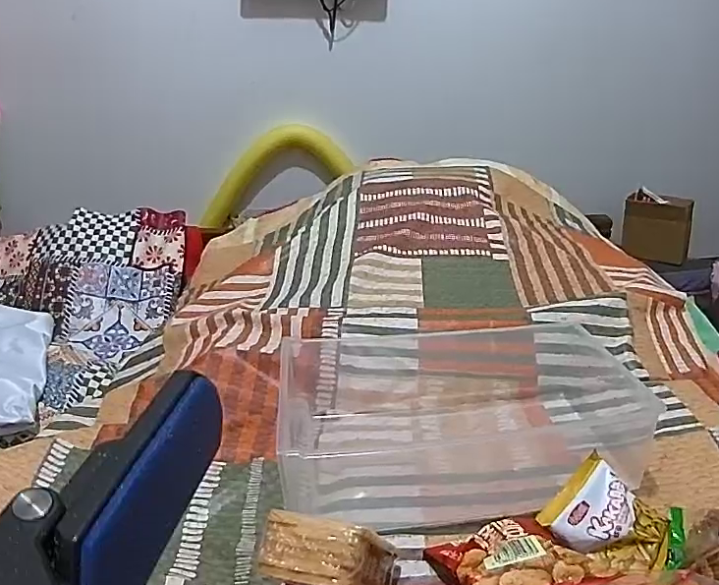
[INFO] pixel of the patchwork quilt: (414, 258)
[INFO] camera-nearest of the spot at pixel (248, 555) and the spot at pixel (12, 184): spot at pixel (248, 555)
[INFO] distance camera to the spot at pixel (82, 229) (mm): 1125
